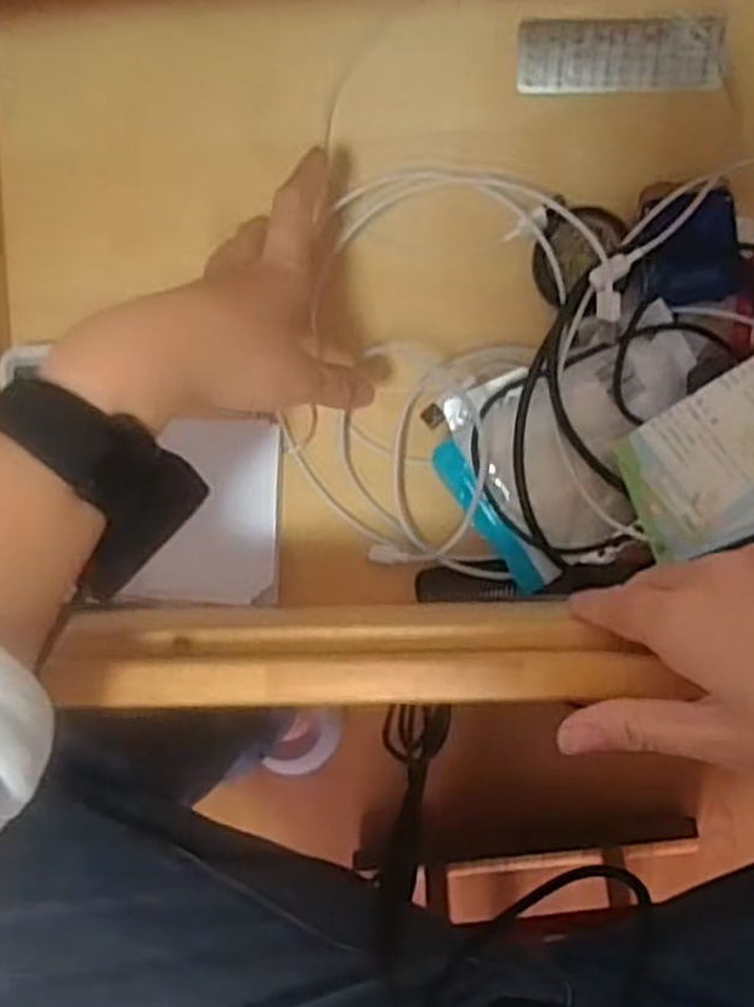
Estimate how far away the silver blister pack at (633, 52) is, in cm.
48.5
